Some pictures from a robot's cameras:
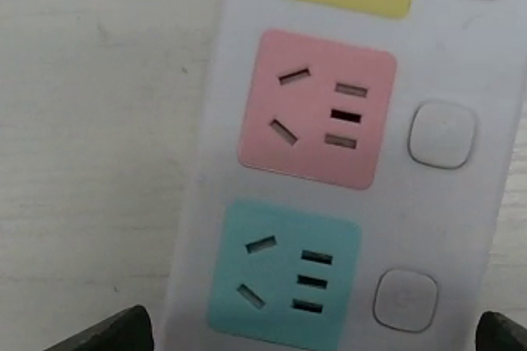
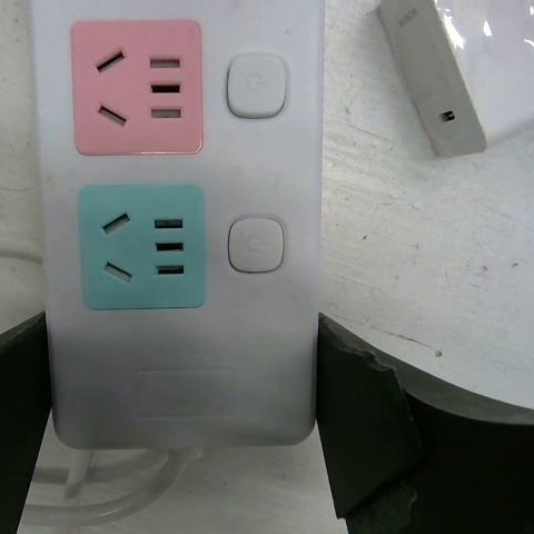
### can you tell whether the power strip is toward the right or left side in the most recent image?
left

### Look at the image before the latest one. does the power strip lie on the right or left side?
right

